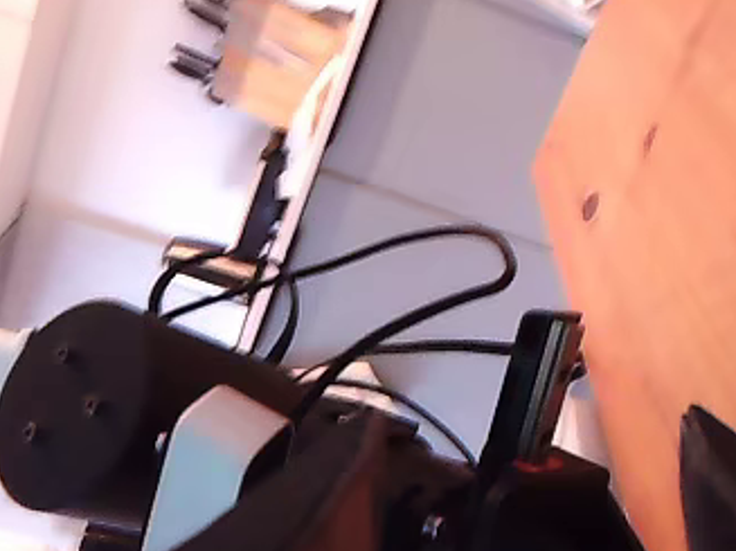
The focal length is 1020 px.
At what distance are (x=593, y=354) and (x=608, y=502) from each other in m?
0.27

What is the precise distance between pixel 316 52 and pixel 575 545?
212.0cm

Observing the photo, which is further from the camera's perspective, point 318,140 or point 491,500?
point 318,140

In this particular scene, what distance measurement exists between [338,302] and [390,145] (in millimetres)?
386

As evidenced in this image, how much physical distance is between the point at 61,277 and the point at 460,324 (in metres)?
1.10

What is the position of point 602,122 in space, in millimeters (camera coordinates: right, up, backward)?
(164, 108, -699)

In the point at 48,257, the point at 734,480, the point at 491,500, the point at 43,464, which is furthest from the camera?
the point at 48,257

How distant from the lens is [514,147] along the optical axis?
82.54 inches

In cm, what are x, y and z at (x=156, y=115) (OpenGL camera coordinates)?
(-50.8, 39.0, -256.2)

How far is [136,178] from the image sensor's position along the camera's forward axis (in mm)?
2635

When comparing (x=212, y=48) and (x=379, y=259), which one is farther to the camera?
(x=212, y=48)

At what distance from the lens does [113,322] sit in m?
0.31

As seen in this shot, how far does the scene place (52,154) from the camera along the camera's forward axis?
2631 millimetres

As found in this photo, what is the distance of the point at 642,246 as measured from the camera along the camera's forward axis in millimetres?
551

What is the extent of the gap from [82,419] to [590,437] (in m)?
0.30

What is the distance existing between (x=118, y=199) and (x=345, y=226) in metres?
0.73

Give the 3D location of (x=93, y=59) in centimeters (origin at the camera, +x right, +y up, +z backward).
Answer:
(-64.4, 51.5, -252.1)

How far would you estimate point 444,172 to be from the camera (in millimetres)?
2138

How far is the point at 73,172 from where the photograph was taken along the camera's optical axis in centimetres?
264.6

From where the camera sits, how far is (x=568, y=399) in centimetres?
56.0

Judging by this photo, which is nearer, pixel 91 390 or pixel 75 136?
pixel 91 390

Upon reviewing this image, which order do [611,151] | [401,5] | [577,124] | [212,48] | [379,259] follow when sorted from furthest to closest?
[212,48], [379,259], [401,5], [577,124], [611,151]

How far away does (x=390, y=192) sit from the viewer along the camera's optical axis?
2172 mm
